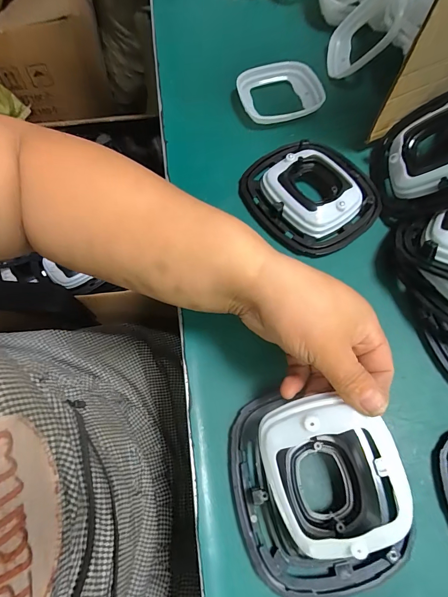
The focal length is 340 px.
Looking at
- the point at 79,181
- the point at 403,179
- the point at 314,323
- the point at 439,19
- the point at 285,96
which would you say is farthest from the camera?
the point at 285,96

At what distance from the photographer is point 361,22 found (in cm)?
46.2

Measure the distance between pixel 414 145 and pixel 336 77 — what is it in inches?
7.55

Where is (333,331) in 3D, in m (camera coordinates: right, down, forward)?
(0.068, 0.020, 0.210)

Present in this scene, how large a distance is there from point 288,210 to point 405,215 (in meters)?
0.123

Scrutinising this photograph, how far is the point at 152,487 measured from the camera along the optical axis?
16.47 inches

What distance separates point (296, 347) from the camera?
0.216 metres

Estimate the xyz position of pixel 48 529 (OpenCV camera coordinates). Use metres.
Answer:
(-0.114, 0.151, 0.221)

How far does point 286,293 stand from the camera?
0.707 feet

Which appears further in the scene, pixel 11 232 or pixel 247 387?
pixel 247 387

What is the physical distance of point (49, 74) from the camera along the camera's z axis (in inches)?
45.91

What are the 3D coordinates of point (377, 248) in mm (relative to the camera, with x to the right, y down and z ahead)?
(164, -53, 361)

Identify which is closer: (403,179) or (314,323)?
(314,323)

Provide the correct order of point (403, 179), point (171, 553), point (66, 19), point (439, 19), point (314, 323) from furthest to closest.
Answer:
point (66, 19), point (171, 553), point (403, 179), point (439, 19), point (314, 323)

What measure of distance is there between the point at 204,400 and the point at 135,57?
143.0 cm

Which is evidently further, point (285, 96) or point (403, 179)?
point (285, 96)

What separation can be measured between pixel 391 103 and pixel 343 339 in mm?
295

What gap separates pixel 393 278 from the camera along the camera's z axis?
1.149 feet

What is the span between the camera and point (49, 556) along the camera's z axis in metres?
0.218

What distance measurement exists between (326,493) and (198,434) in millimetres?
113

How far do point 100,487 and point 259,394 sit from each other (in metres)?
0.165

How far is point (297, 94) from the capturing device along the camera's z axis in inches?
18.38

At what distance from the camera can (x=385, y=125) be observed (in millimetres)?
392
